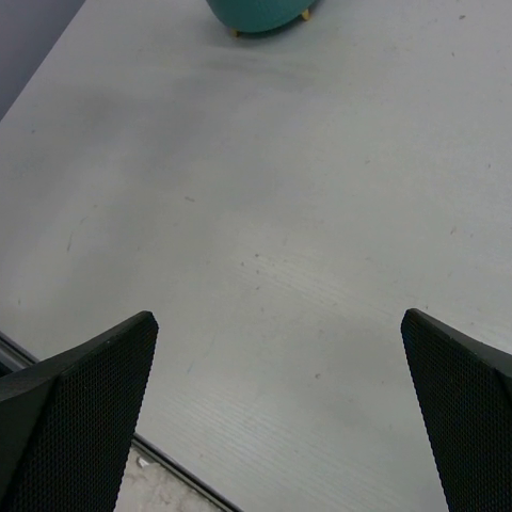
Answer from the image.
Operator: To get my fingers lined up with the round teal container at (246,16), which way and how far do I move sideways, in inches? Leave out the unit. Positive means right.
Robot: -1.5
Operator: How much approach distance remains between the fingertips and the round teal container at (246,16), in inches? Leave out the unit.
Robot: 16.4
